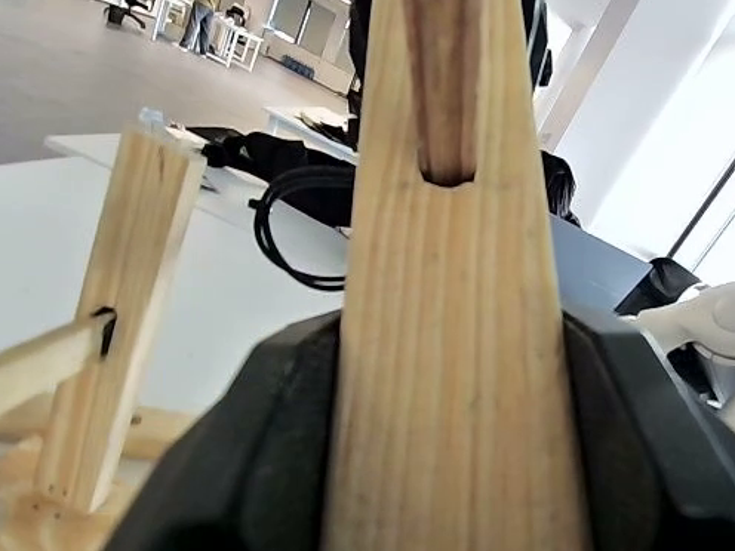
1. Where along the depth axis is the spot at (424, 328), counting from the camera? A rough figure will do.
81 millimeters
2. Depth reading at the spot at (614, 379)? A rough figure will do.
57 millimeters
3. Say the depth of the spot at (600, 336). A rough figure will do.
63 millimeters
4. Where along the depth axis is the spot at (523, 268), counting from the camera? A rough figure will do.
82 millimeters
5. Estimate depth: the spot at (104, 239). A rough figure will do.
223 millimeters
